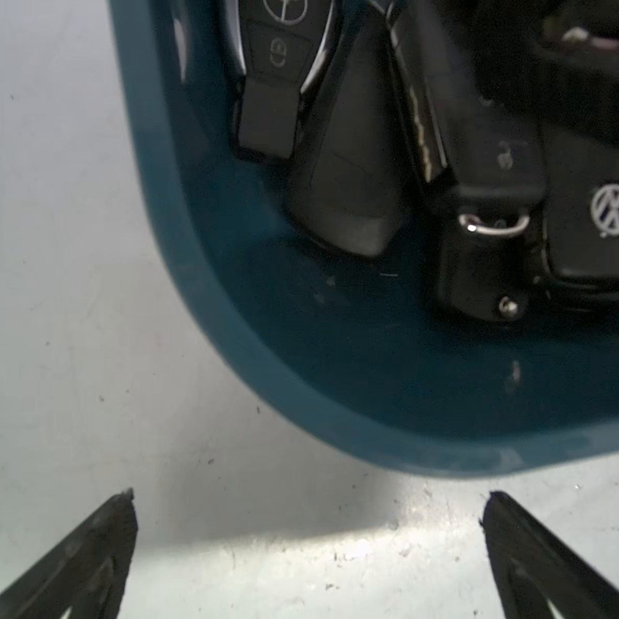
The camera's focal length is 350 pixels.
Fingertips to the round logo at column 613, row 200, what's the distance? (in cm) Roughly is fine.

About 11 cm from the round logo at column 613, row 200.

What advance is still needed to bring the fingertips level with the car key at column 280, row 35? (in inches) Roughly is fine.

2 in forward.

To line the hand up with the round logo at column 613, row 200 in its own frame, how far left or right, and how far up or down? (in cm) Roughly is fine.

Go 8 cm right and 7 cm up.

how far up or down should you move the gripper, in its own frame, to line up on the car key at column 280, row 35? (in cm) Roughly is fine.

It's 11 cm up in the gripper's frame.

